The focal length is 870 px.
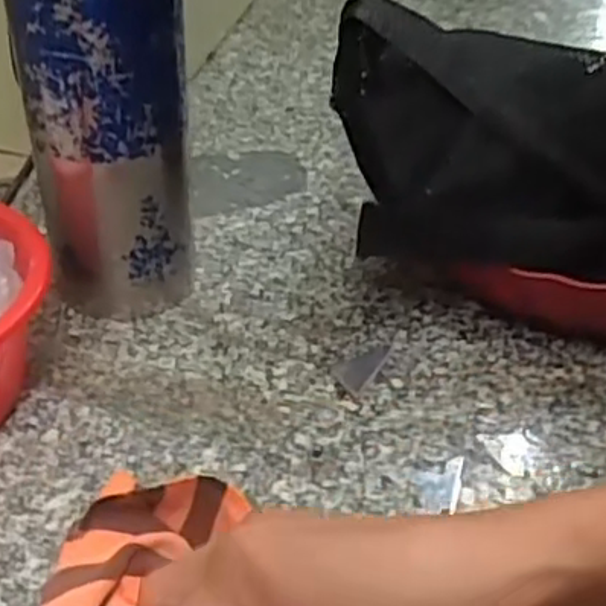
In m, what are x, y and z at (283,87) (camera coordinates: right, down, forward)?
(-0.018, -0.168, 0.730)

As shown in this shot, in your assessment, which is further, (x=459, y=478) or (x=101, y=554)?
(x=459, y=478)

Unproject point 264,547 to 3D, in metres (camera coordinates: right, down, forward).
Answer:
(-0.011, 0.073, 0.251)

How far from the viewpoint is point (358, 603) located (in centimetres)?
24.0

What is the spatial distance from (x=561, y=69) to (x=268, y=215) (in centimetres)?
19.0

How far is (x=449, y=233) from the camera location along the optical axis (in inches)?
17.37

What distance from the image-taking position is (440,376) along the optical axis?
45.3 cm

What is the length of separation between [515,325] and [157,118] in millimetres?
218

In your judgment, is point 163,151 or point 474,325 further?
point 474,325

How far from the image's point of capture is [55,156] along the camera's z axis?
1.407 ft

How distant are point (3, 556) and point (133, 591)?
6.6 cm

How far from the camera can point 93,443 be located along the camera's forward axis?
0.403 metres

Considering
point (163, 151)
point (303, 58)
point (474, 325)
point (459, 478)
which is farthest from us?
point (303, 58)

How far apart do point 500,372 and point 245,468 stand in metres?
0.148

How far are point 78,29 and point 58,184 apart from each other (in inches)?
3.23

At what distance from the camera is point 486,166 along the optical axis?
1.464 feet

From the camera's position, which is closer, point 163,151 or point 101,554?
point 101,554

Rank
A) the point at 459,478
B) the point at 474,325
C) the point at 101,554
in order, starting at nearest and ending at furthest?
the point at 101,554, the point at 459,478, the point at 474,325

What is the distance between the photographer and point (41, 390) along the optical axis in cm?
43.0

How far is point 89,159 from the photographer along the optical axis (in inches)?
16.65

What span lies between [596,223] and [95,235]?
9.73 inches

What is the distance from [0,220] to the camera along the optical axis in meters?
0.428

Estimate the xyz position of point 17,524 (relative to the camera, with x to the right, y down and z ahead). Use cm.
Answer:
(-12.5, 9.6, 36.1)
